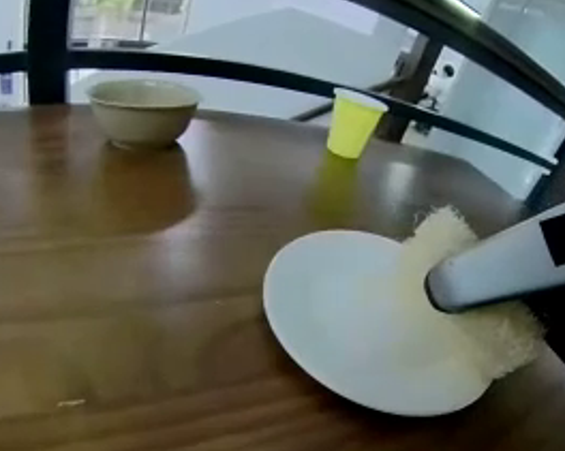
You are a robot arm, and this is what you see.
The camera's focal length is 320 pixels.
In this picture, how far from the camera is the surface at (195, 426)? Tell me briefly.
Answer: Maybe 11.9 cm.
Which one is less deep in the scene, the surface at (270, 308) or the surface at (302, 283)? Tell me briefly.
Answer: The surface at (270, 308) is nearer.
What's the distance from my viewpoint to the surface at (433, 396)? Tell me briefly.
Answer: Looks like 13.1 cm.
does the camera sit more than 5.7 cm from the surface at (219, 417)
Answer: Yes
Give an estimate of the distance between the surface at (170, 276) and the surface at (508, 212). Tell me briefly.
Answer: Close to 50.6 cm.
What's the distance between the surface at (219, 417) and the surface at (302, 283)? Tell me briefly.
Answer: Somewhere around 9.4 cm.
